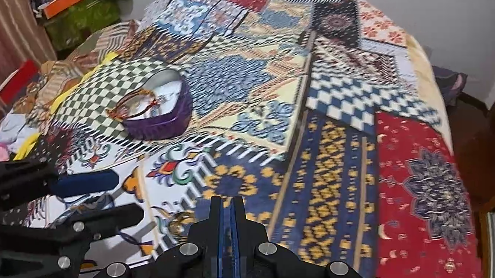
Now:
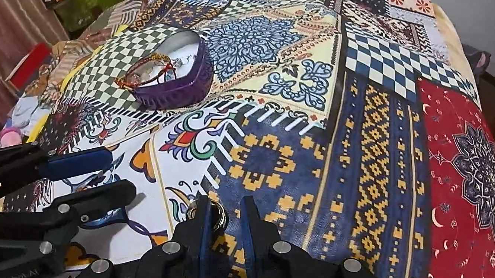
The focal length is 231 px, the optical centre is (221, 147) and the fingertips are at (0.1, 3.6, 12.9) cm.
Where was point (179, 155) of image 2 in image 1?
[163, 181]
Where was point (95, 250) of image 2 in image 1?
[92, 257]
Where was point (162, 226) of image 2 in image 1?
[149, 237]
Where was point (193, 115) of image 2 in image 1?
[174, 147]
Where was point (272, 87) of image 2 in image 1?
[241, 125]
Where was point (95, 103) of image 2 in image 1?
[86, 130]
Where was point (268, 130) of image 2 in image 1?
[236, 162]
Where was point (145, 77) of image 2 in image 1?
[133, 110]
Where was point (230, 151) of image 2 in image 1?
[204, 178]
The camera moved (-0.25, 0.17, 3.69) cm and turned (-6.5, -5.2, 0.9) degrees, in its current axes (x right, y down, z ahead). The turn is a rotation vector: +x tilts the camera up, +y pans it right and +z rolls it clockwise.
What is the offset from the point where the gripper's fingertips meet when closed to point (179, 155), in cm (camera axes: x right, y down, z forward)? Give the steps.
In image 1: (163, 181)
Lens distortion: small
Corrected for the turn = (163, 181) rotated by (6.5, 5.2, -0.9) degrees = (186, 155)
Shift in x = 186 - 179 = 7 px, too small to triangulate
Estimated depth ~ 15.8 cm
Right of the camera = (x - centre x) * depth / focal length = (179 - 221) * 15.8 / 231 = -2.9 cm
Down from the camera = (y - centre y) * depth / focal length = (155 - 147) * 15.8 / 231 = 0.5 cm
Offset = (right, down, depth) - fingertips = (-2.9, 0.5, 15.8) - (0.1, 3.6, 12.9) = (-3.0, -3.1, 2.9) cm
Would closing now pinch that exact spot? no
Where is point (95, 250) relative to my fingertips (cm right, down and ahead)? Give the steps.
In image 1: (92, 257)
Lens distortion: too large to triangulate
Estimated depth ~ 12.1 cm
Right of the camera ~ -8.1 cm
Down from the camera ~ 6.6 cm
Offset = (right, down, depth) - fingertips = (-8.1, 6.6, 12.1) - (0.1, 3.6, 12.9) = (-8.2, 3.0, -0.8) cm
Would closing now pinch that exact spot? no
